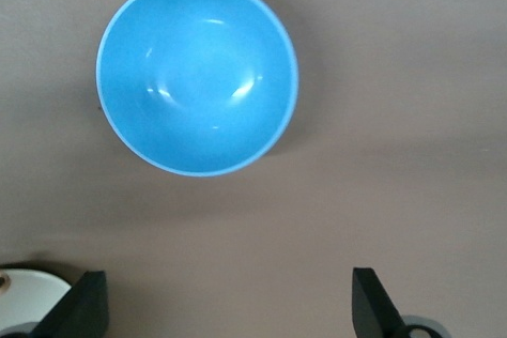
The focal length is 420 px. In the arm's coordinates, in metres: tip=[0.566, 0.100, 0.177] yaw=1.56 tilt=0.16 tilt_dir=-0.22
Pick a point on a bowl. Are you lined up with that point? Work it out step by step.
Bowl: pixel (198, 76)
Going straight down, the gripper lands at: (249, 166)
Gap right in the picture ≈ -0.041 m
Gap up in the picture ≈ 0.058 m
Picture right, in the arm's axes = (cos(yaw), sin(yaw)) = (cos(1.56), sin(1.56)) = (0.011, 1.000)
Picture up, in the arm's axes = (-sin(yaw), cos(yaw)) = (-1.000, 0.011)
Move = gap right · picture right + gap up · picture up = -0.041 · (0.011, 1.000) + 0.058 · (-1.000, 0.011) = (-0.058, -0.040) m
Goal = tip + move = (0.566, 0.100) + (-0.058, -0.040) = (0.508, 0.060) m
Distance to move = √((-0.058)² + (-0.040)²) = 0.070 m
Lined up (within 0.02 m)? 0.070 ≥ 0.02, so no
